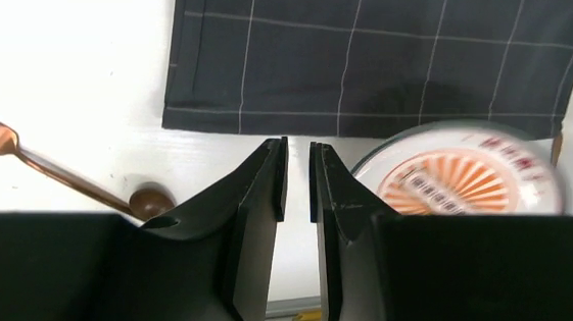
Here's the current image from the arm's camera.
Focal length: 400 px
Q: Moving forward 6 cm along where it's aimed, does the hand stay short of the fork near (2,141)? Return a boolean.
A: true
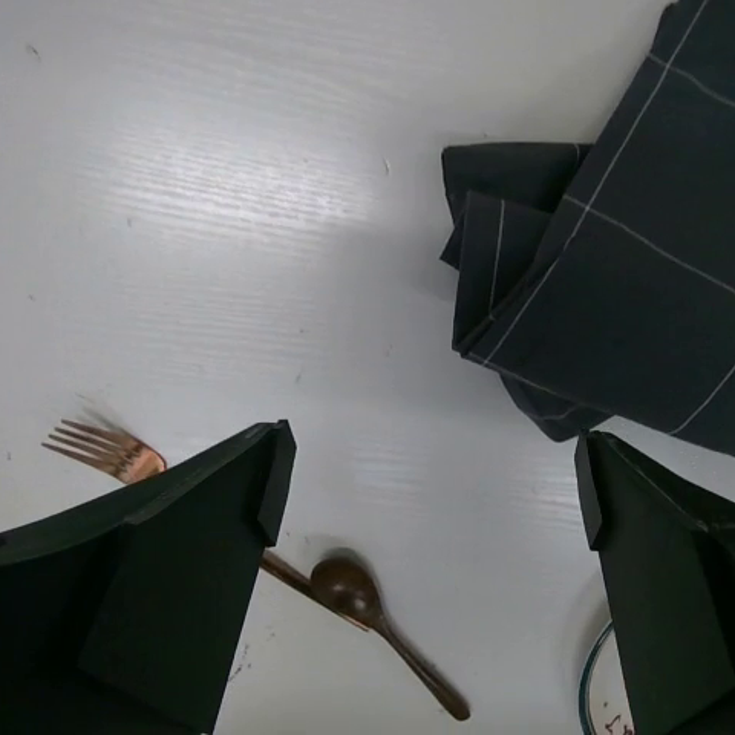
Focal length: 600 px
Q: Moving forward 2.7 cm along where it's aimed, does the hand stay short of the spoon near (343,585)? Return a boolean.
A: true
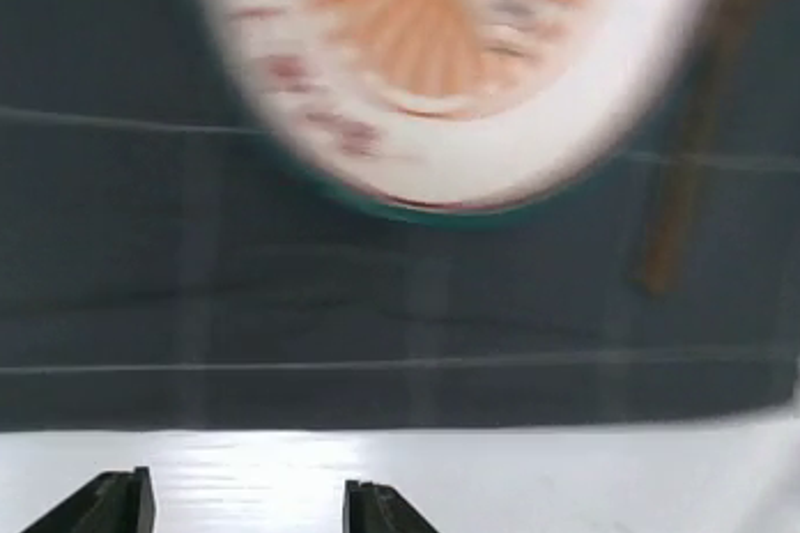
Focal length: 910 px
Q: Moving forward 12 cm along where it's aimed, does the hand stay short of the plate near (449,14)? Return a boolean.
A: true
